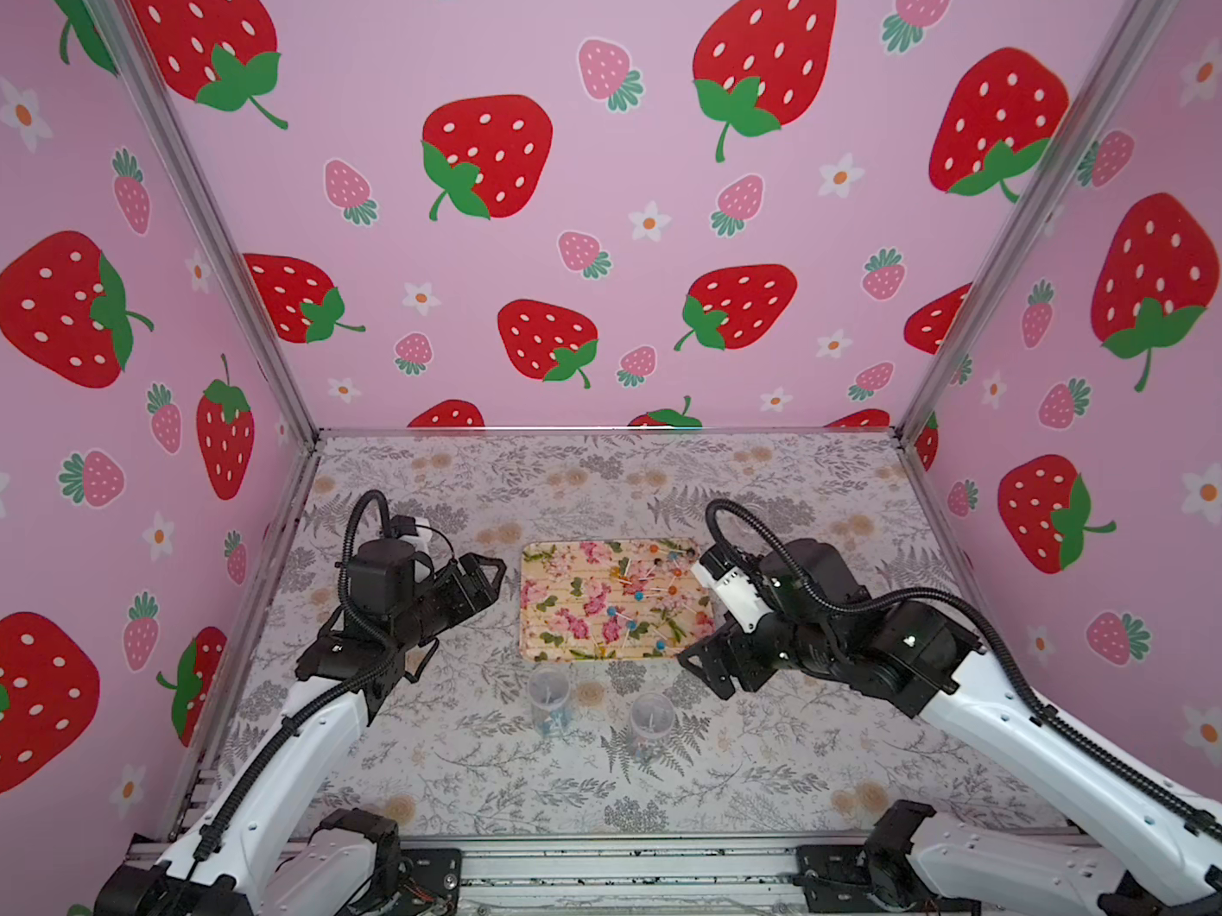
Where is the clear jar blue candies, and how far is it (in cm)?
(552, 703), 79.4 cm
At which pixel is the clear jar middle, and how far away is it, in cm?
(653, 715), 91.4 cm
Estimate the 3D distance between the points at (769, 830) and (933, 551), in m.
0.56
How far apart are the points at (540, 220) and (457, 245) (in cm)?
13.3
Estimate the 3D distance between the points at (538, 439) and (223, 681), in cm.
66.9
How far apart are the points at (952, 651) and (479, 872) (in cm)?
60.0
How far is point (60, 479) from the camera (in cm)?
67.5
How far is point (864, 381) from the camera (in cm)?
119.2
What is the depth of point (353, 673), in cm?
56.8
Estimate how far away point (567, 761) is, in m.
0.85
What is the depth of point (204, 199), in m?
0.89
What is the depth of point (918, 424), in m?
1.24
